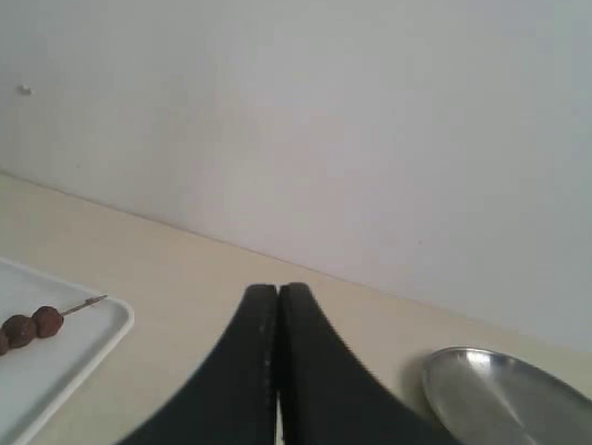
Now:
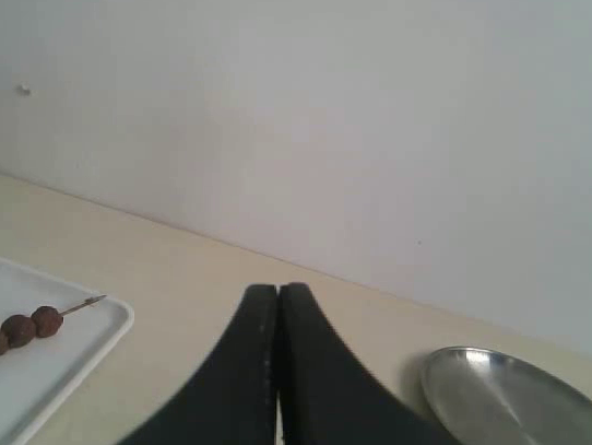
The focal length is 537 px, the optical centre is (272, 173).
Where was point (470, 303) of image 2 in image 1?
[470, 303]
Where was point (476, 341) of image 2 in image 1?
[477, 342]
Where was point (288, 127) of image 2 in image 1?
[289, 127]
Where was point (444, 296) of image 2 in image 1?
[444, 297]
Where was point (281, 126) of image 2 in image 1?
[281, 126]
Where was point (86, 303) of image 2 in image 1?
[87, 303]
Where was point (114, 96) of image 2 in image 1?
[114, 96]
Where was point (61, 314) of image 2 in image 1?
[62, 314]
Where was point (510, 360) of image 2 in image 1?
[511, 360]
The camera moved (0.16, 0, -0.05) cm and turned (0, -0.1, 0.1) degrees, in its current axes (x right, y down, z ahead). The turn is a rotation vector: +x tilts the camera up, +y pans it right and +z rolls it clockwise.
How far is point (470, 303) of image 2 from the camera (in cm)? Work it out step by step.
In image 1: (470, 303)
Lens distortion: small
Without the rotation = (470, 303) rotated by (0, 0.1, -0.1) degrees = (471, 303)
Shift in x = 471 - 470 = 1 px, too small to triangulate
Estimated depth: about 63.9 cm
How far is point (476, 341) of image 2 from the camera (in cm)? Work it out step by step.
In image 1: (477, 342)
Lens distortion: small
Without the rotation = (477, 342) rotated by (0, 0.1, -0.1) degrees = (478, 342)
Shift in x = 478 - 476 = 2 px, too small to triangulate
Estimated depth: about 60.9 cm
